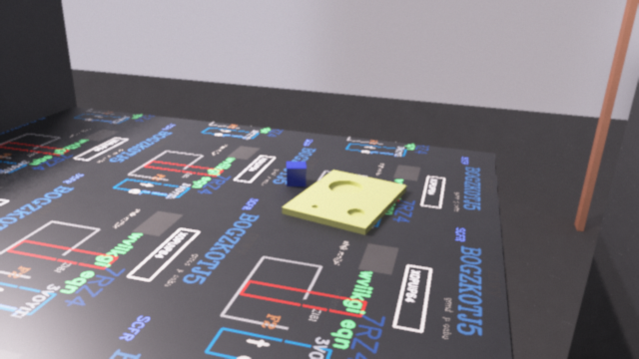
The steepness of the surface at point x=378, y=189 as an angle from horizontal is 0 degrees.
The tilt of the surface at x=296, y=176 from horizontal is 90 degrees.
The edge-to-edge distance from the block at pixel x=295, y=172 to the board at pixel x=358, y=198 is 1.6 cm.
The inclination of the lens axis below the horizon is 22 degrees.
